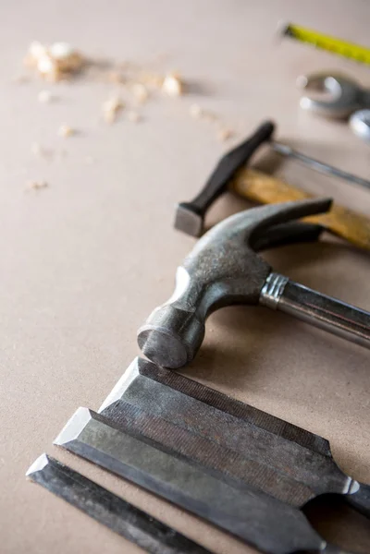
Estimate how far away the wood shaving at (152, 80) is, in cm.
72.4
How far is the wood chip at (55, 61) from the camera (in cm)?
71.8
